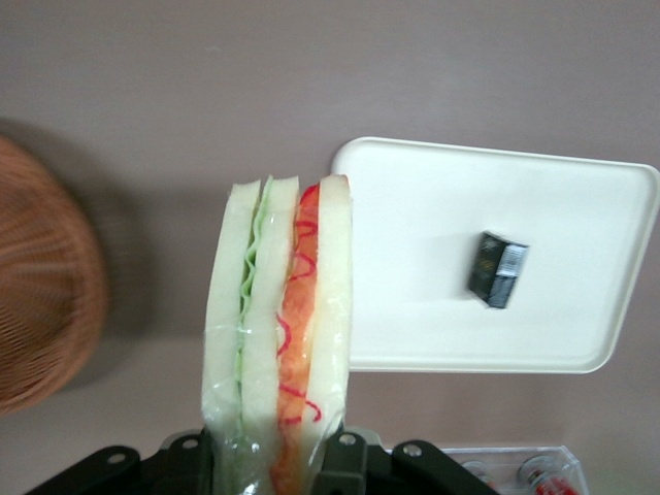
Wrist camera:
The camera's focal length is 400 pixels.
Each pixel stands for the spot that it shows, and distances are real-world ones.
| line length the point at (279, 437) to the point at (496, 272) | 35 cm. |
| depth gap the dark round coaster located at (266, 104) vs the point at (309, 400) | No dark round coaster visible. |
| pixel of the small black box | (497, 270) |
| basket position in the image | (42, 289) |
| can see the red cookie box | No. |
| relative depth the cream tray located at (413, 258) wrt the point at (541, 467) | -9 cm. |
